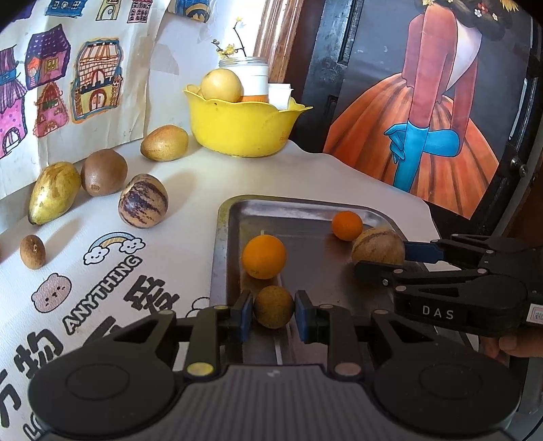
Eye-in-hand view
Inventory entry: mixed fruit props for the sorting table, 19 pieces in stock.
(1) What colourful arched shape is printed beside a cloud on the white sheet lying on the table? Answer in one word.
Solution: Rainbow
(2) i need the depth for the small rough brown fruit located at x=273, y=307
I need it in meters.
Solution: 0.148
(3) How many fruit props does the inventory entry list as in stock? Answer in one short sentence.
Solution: The entry lists 19 pieces in stock.
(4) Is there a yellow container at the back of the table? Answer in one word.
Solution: Yes
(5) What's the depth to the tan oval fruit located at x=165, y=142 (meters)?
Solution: 0.313
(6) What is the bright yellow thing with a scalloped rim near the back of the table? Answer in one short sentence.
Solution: It is a yellow bowl or basket holding a few items.
